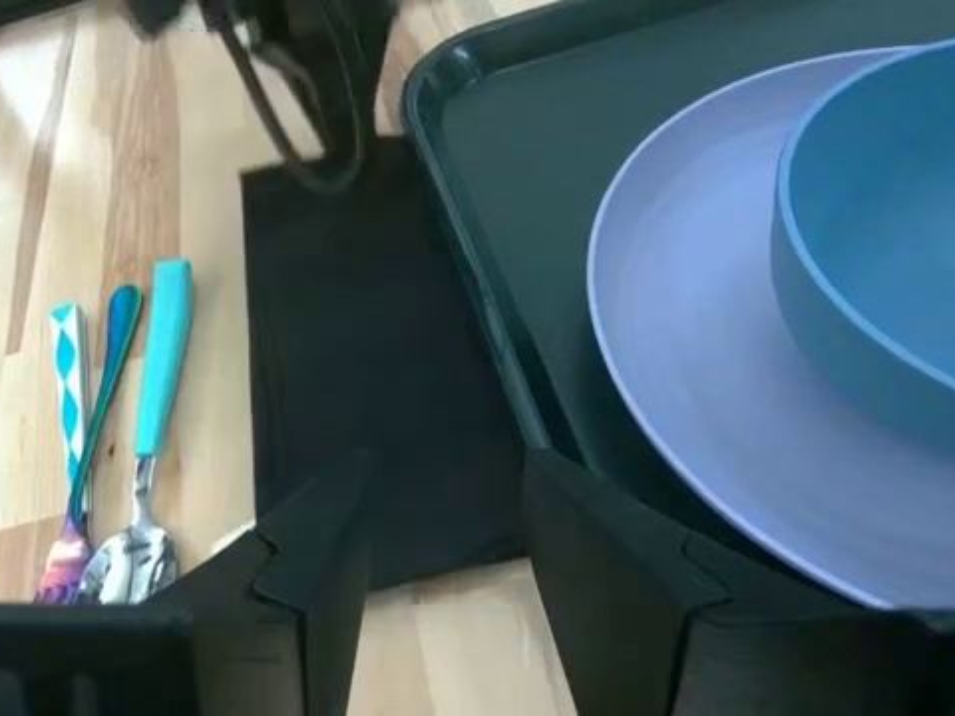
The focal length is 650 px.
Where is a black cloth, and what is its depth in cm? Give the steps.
Pixel: (373, 368)
Edge pixels: (254, 393), (485, 340)
Size in the image = √((485 - 254)² + (393 - 340)²) = 237 px
Real size ≈ 10.7 cm
Distance = focal length × real size / size in the image = 650 × 10.7 / 237 = 29.3 cm
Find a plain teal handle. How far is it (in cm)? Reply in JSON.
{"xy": [174, 275], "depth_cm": 33.2}
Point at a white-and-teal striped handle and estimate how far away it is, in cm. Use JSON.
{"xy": [68, 315], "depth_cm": 33.6}
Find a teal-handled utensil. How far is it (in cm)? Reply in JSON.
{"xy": [130, 573], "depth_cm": 25.3}
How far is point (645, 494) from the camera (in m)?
0.239
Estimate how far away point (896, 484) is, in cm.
21.8
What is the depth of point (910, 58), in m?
0.219
